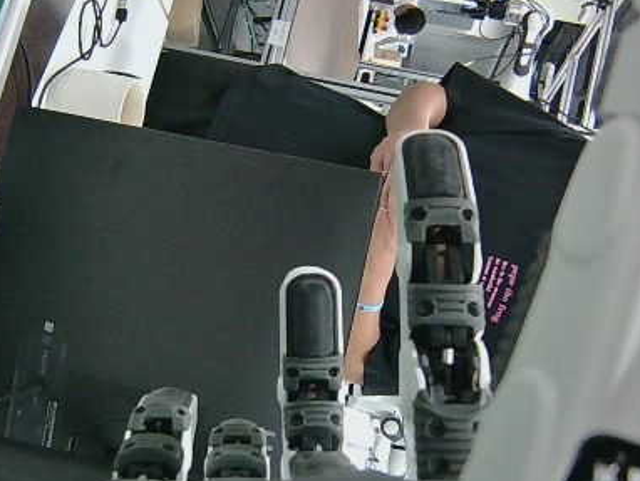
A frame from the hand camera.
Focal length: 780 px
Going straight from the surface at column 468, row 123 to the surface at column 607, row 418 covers 47.7 in.
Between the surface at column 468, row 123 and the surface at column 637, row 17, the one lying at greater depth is the surface at column 468, row 123.
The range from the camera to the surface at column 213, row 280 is 24.2 in.
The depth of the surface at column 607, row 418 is 2.7 in.
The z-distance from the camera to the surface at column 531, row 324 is 3.1 in.
